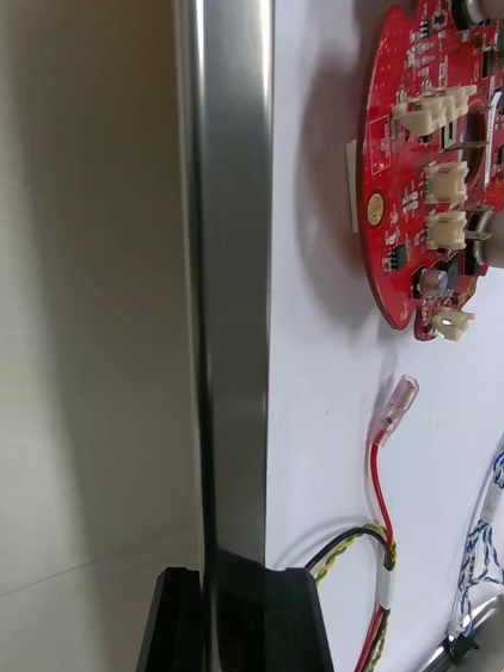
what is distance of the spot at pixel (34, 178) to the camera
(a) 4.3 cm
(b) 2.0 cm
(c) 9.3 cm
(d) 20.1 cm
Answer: (c) 9.3 cm
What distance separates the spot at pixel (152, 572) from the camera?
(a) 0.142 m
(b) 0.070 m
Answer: (a) 0.142 m
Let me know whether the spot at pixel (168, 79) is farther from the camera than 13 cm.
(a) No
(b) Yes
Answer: (a) No
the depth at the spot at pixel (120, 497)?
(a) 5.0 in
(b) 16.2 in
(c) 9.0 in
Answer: (a) 5.0 in
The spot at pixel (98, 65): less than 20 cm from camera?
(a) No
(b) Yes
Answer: (b) Yes
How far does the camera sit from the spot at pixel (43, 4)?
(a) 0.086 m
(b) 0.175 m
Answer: (a) 0.086 m
